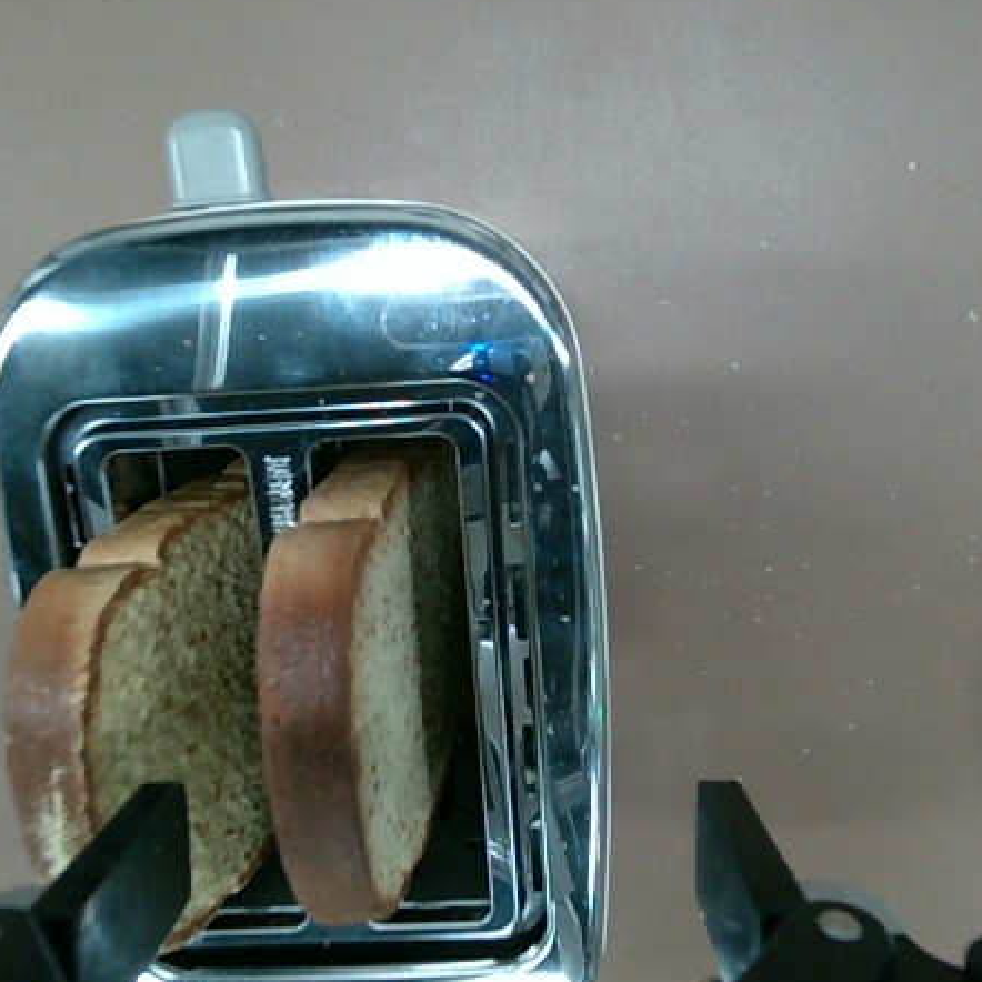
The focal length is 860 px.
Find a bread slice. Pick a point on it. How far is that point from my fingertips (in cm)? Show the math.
Where the fingertips would meet: pixel (447, 799), depth: about 16.4 cm
Bread slice: pixel (363, 640), depth: about 18.4 cm
Ahead = object depth - fingertip depth = 18.4 - 16.4 = 2.0 cm
Right of the fingertips: about -1.9 cm
Down from the fingertips: about -2.7 cm
Total distance = sqrt(ahead^2 + right^2 + down^2) = sqrt(2.0^2 + (-1.9)^2 + (-2.7)^2) = 3.9 cm
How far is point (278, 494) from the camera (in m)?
0.213
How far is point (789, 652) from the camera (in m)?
0.411
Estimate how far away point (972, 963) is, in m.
0.098
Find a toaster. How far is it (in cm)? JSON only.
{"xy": [254, 329], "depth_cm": 20.2}
